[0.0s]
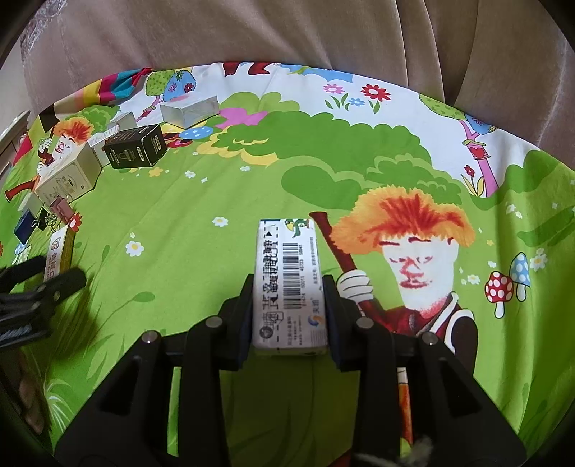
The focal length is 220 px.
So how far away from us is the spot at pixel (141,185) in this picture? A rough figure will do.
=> 19 centimetres
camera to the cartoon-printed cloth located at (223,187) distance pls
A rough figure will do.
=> 19 centimetres
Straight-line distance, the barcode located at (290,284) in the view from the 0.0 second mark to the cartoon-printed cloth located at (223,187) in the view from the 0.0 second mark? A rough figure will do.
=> 12 centimetres
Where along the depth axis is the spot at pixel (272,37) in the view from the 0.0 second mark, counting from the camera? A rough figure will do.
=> 26 centimetres
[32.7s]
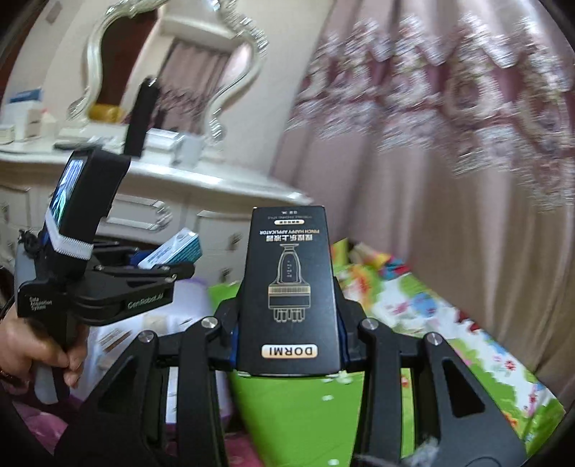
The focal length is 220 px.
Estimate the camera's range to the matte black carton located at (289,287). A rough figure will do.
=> 9 centimetres
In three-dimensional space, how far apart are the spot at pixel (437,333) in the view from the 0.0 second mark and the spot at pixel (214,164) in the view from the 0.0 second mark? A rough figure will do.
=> 24 centimetres
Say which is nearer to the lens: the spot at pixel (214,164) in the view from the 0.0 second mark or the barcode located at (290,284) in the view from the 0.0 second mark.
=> the barcode located at (290,284) in the view from the 0.0 second mark
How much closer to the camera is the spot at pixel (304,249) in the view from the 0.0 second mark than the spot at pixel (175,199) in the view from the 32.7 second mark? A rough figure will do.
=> 37 centimetres
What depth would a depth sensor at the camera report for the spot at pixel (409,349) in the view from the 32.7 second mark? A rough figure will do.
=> 7 centimetres
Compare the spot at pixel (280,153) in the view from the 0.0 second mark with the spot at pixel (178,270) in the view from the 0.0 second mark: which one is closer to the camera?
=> the spot at pixel (178,270) in the view from the 0.0 second mark
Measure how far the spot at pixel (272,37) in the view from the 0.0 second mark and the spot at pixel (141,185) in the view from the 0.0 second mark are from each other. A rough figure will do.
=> 30 centimetres
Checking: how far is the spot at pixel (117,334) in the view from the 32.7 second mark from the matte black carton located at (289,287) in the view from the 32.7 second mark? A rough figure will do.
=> 33 centimetres
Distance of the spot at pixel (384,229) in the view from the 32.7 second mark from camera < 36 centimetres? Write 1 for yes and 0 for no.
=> 0
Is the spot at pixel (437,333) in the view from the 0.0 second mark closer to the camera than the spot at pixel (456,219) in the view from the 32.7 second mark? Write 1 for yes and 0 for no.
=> 1
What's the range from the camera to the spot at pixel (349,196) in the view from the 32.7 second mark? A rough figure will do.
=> 80 centimetres
